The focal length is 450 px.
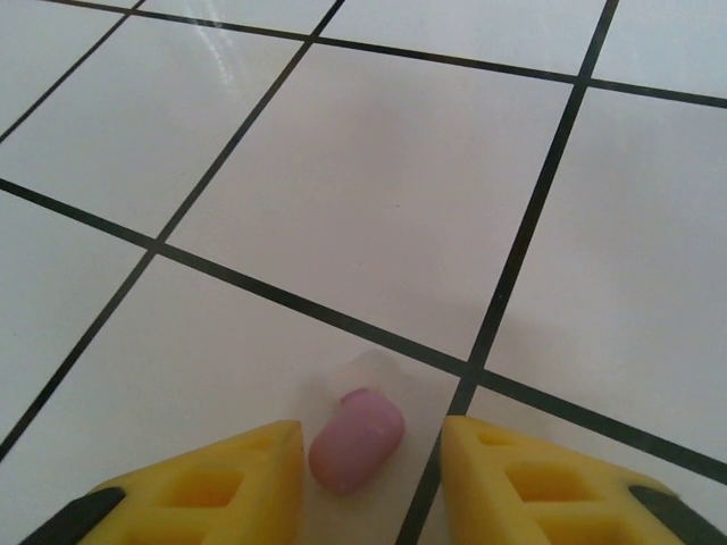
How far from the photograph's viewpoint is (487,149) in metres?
0.132

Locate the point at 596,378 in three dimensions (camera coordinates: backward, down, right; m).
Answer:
(-0.097, 0.022, 0.051)

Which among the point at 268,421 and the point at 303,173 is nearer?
the point at 268,421

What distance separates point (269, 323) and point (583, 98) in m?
0.114

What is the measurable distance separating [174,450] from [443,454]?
0.063 meters

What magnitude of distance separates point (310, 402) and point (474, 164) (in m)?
0.081

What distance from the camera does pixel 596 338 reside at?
0.331 ft

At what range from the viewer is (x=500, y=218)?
120mm

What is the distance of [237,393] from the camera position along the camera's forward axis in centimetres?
11.0

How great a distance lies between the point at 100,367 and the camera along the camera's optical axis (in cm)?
12.0

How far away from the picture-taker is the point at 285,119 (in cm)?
15.3

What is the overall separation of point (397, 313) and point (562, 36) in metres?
0.114

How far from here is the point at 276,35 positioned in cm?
17.8

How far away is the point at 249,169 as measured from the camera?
0.145 metres

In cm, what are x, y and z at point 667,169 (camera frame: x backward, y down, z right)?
(-11.8, -2.9, 8.1)

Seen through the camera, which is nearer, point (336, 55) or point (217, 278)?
point (217, 278)
